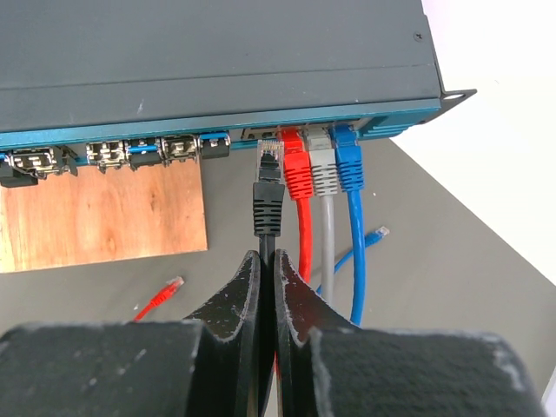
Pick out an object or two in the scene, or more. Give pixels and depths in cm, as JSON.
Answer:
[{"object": "blue plug", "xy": [347, 166], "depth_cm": 17.2}, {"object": "board", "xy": [96, 213], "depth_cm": 39.4}, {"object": "black plug", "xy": [268, 200], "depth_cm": 14.3}, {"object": "grey plug", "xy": [323, 169], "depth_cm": 17.0}, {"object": "red plug", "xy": [297, 172], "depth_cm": 16.5}, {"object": "switch", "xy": [218, 52], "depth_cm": 14.1}]

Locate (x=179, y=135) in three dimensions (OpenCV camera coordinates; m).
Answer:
(-0.041, -0.032, 0.142)

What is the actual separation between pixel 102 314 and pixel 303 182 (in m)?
0.333

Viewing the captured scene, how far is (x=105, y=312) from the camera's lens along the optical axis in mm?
386

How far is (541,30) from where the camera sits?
1.393 ft

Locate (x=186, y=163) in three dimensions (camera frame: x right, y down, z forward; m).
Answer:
(-0.115, -0.059, 0.427)

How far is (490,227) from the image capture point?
1.706 feet

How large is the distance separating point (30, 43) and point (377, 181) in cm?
43.4

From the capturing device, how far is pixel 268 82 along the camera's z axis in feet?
0.473

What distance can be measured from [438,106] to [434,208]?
378 millimetres

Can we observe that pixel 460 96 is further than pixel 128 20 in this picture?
Yes

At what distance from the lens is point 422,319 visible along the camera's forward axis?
18.44 inches

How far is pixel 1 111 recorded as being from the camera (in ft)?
0.401

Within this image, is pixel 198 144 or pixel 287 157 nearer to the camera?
pixel 198 144

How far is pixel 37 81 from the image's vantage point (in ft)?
0.412

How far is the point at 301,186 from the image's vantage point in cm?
16.5

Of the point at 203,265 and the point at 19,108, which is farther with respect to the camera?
the point at 203,265

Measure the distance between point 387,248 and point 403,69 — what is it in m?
0.351
